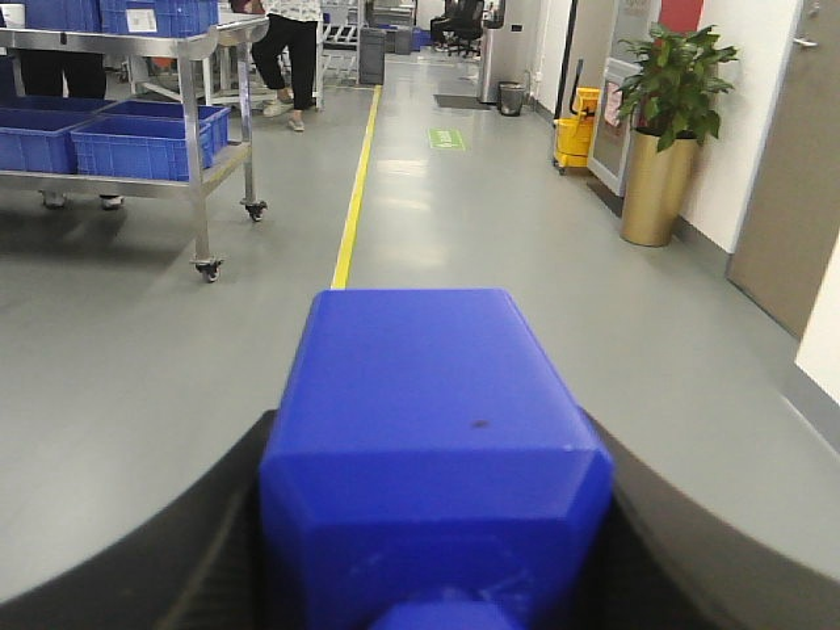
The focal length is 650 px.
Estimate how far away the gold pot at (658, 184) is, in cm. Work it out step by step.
Physical span ≈ 45.8 cm
Opposite edges: (649, 246), (664, 151)
Apparent span = √((664 − 649)² + (246 − 151)²) = 96 px
Depth = focal length × physical span / apparent span = 650 × 45.8 / 96 = 310.1 cm
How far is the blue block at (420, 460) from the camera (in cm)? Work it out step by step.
Physical span ≈ 4.7 cm
Opposite edges: (263, 460), (609, 460)
Apparent span = 609 − 263 = 346 px
Depth = focal length × physical span / apparent span = 650 × 4.7 / 346 = 8.8 cm
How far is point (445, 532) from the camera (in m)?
0.085
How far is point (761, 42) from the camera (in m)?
2.681
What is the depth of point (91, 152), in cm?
233.4
